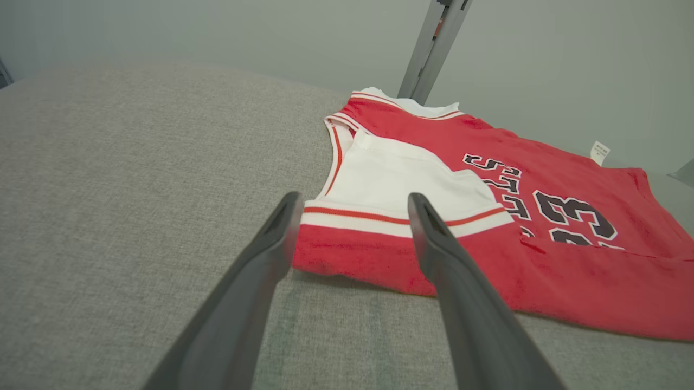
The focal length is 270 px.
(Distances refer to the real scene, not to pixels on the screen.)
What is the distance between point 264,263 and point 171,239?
11.5 cm

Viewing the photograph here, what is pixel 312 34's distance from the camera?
554mm

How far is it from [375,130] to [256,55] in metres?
0.45

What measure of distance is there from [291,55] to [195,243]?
535 millimetres

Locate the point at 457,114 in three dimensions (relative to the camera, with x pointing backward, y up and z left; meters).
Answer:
(-0.350, 0.096, -0.145)

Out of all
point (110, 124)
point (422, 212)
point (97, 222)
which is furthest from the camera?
point (110, 124)

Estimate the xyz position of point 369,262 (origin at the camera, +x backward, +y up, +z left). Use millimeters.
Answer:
(-153, -44, -12)

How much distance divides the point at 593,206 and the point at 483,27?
1.504 feet

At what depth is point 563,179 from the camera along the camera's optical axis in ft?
0.98

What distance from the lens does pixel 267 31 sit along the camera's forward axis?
1.798 feet

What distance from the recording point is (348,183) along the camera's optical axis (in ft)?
0.67

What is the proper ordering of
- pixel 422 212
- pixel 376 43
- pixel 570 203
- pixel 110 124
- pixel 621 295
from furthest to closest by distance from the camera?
pixel 376 43
pixel 570 203
pixel 110 124
pixel 621 295
pixel 422 212

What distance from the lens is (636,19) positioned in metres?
0.53

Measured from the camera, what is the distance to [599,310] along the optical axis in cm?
17.4

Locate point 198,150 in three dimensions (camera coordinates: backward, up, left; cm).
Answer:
(-21.0, 2.9, 12.0)

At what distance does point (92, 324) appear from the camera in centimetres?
11.9

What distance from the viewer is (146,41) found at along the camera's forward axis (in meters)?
0.55

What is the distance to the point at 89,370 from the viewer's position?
0.11 m

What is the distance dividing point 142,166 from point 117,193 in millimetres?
27

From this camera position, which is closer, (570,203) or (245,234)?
(245,234)

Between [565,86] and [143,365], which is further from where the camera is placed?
[565,86]

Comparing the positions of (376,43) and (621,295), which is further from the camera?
(376,43)

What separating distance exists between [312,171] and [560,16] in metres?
0.67
